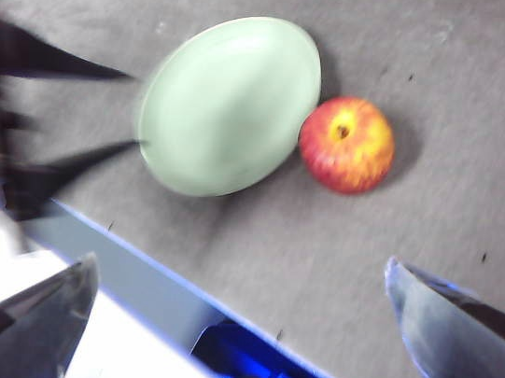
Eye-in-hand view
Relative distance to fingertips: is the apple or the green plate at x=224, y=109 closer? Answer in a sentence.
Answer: Between the apple and the green plate, the end effector is closest to the apple.
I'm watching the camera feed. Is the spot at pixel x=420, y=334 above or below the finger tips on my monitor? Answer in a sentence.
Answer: In the picture, the spot at pixel x=420, y=334 is below the finger tips.
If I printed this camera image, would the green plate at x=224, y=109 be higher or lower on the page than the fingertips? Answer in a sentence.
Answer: In the camera image, the green plate at x=224, y=109 appears higher than the fingertips.
